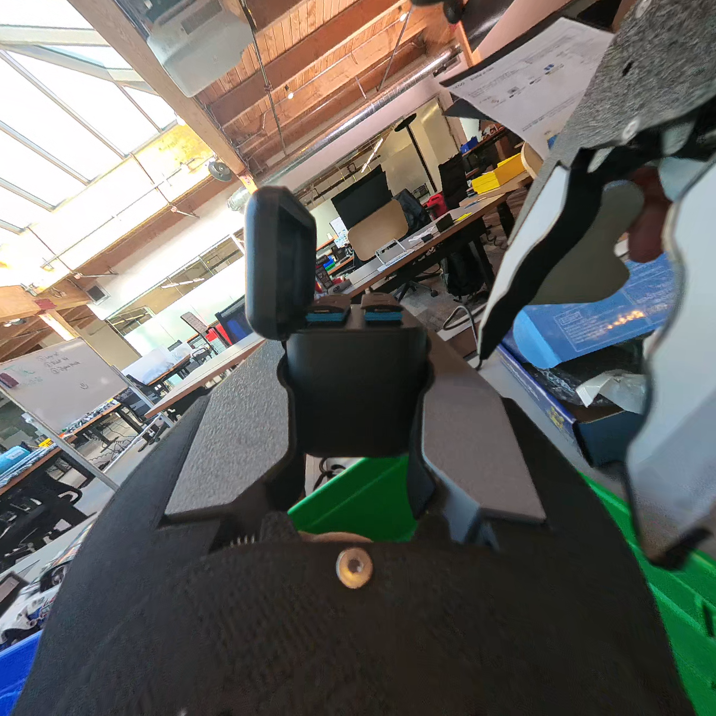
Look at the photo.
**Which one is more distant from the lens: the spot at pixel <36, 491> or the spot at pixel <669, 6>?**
The spot at pixel <36, 491>.

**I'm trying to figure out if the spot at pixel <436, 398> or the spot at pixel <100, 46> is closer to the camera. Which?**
The spot at pixel <436, 398> is nearer the lens.

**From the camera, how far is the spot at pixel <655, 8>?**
Somewhere near 9.1 cm.

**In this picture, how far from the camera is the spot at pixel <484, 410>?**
Roughly 8.6 cm.

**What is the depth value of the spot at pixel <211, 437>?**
Roughly 7.8 cm.

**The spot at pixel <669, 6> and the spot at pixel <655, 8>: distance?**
Just about 0.7 cm.

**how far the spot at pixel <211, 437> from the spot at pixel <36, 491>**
Around 317.2 cm, point to point.

